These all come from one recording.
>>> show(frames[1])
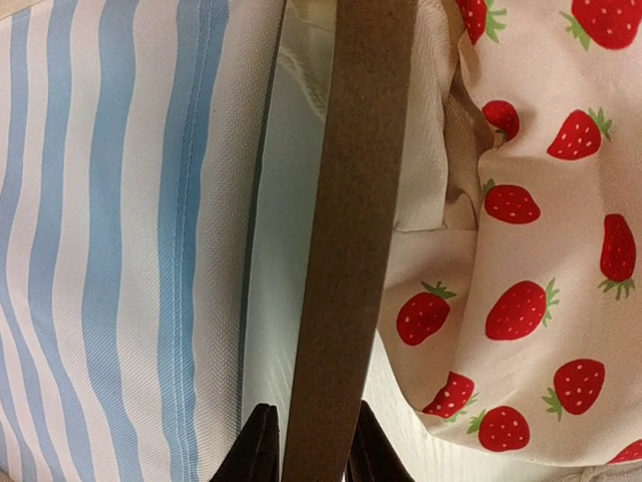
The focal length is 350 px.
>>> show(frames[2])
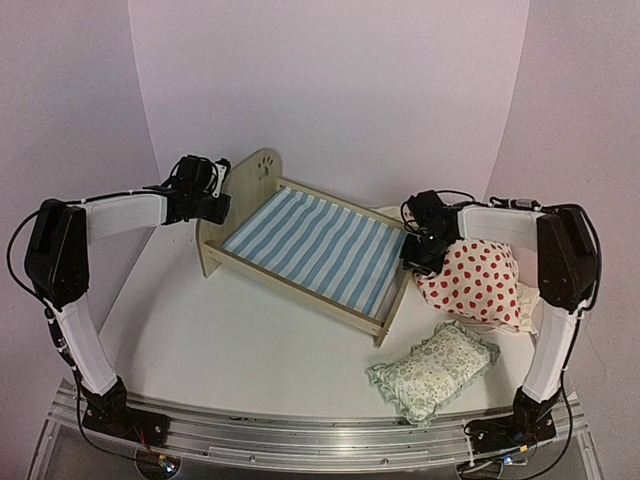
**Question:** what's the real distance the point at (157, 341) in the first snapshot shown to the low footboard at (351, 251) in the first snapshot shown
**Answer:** 10.6 centimetres

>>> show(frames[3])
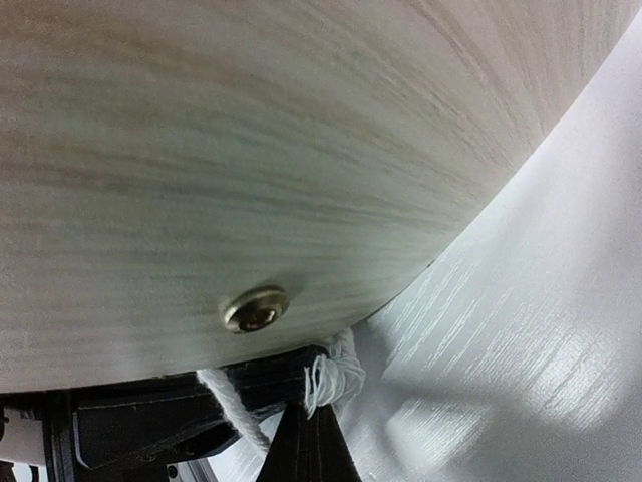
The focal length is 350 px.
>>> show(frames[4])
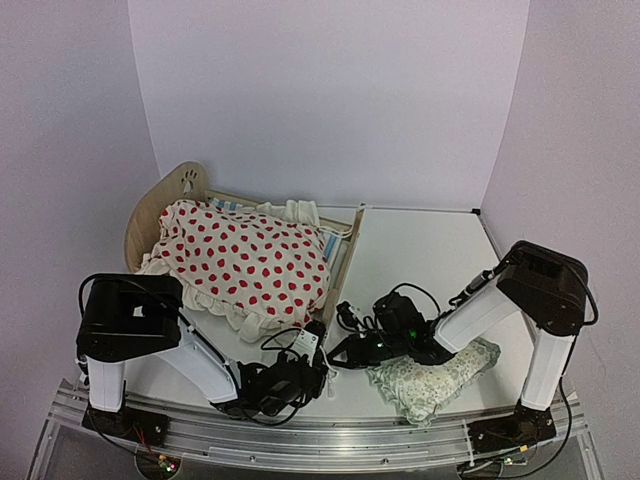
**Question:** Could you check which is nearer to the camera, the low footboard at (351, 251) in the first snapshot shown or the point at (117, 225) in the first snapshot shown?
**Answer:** the low footboard at (351, 251) in the first snapshot shown

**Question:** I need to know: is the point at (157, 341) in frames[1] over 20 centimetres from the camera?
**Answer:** nope

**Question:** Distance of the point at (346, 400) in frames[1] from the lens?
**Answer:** 6.2 centimetres

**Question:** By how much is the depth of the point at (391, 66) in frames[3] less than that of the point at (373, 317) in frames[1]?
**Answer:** 2.6 centimetres

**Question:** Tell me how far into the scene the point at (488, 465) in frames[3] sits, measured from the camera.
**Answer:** 6.7 centimetres

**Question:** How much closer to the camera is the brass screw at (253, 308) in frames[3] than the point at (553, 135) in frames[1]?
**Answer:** 4.0 centimetres

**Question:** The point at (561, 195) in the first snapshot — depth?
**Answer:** 9.4 centimetres

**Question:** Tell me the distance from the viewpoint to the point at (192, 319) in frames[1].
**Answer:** 11.9 centimetres

